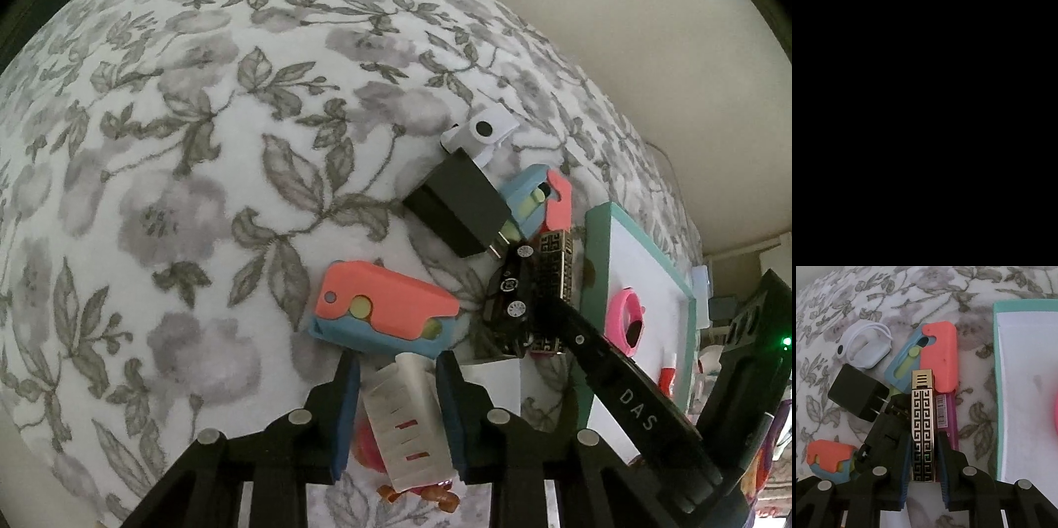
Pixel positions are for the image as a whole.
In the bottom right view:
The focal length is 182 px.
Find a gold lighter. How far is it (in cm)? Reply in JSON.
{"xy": [923, 426], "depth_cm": 11.8}
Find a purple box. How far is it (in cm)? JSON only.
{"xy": [950, 417], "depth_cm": 13.3}
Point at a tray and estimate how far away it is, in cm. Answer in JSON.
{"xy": [1036, 311], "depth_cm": 12.7}
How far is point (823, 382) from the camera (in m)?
0.227
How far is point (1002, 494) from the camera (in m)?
0.065
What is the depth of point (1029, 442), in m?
0.111
